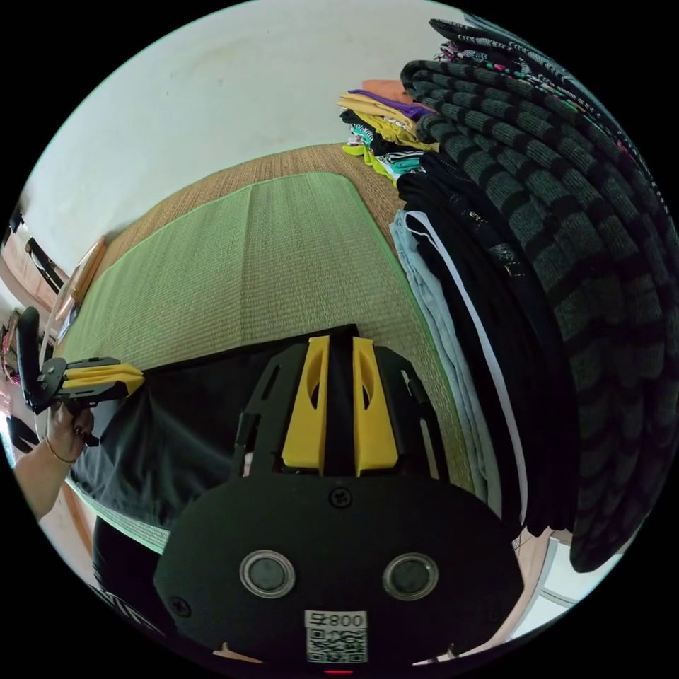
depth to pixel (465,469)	0.15 m
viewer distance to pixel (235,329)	0.21 m
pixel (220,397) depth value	0.18 m
